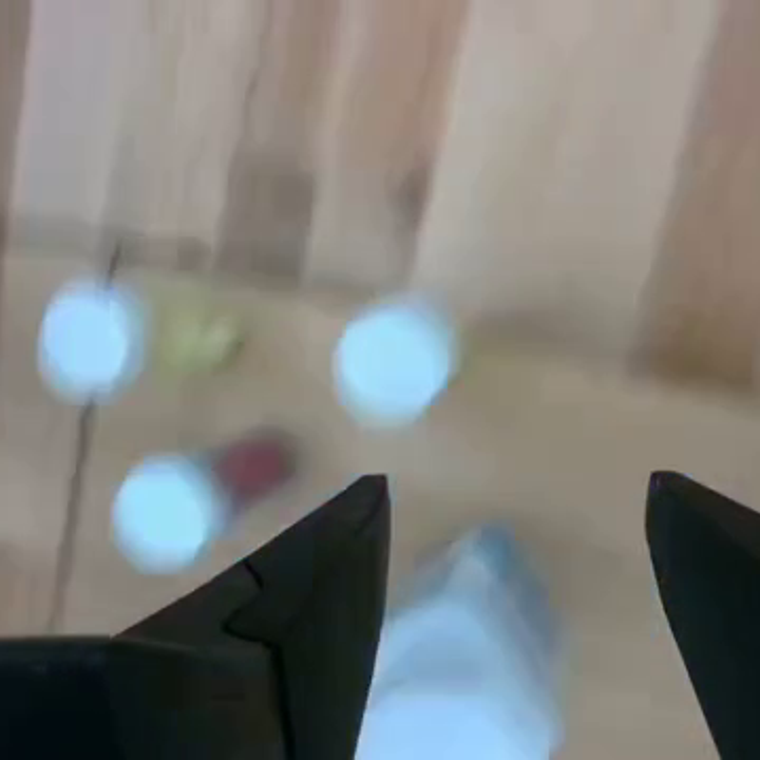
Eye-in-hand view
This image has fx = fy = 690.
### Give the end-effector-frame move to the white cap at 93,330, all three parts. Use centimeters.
10.0 cm left, 1.1 cm up, 6.6 cm forward

